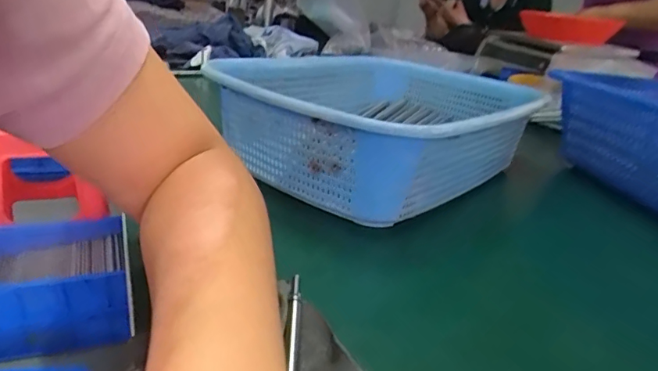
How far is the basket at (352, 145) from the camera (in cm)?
50.7
